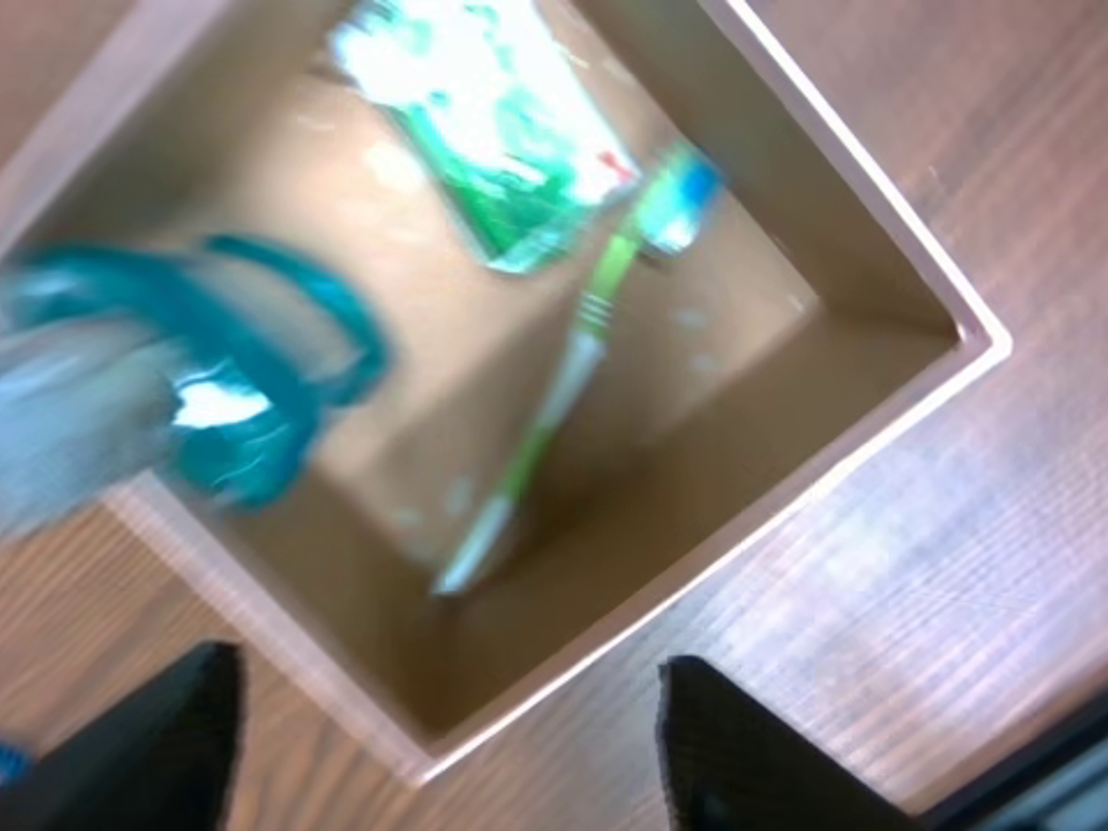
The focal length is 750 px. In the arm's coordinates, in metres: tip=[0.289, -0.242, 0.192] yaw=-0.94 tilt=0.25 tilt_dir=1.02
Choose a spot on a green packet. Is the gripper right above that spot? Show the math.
Green packet: at (453, 61)
Spot straight below the gripper: (497, 394)
Gap right in the image ≈ -0.015 m
Gap up in the image ≈ 0.110 m
Image right, in the arm's axes = (cos(yaw), sin(yaw)) = (cos(-0.94), sin(-0.94)) = (0.590, -0.808)
Image up, in the arm's axes = (-sin(yaw), cos(yaw)) = (0.808, 0.590)
Move = gap right · image right + gap up · image up = -0.015 · (0.590, -0.808) + 0.110 · (0.808, 0.590) = (0.080, 0.077) m
Goal = tip + move = (0.289, -0.242) + (0.080, 0.077) = (0.369, -0.165) m
Length of the move = √(0.080² + 0.077²) = 0.111 m
Lined up (within 0.02 m)? 0.111 ≥ 0.02, so no
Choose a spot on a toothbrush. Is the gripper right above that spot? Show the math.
Toothbrush: at (672, 204)
Spot straight below the gripper: (497, 394)
Gap right in the image ≈ 0.060 m
Gap up in the image ≈ 0.070 m
Image right, in the arm's axes = (cos(yaw), sin(yaw)) = (cos(-0.94), sin(-0.94)) = (0.590, -0.808)
Image up, in the arm's axes = (-sin(yaw), cos(yaw)) = (0.808, 0.590)
Move = gap right · image right + gap up · image up = 0.060 · (0.590, -0.808) + 0.070 · (0.808, 0.590) = (0.092, -0.007) m
Goal = tip + move = (0.289, -0.242) + (0.092, -0.007) = (0.381, -0.249) m
Length of the move = √(0.092² + (-0.007)²) = 0.092 m
Lined up (within 0.02 m)? 0.092 ≥ 0.02, so no
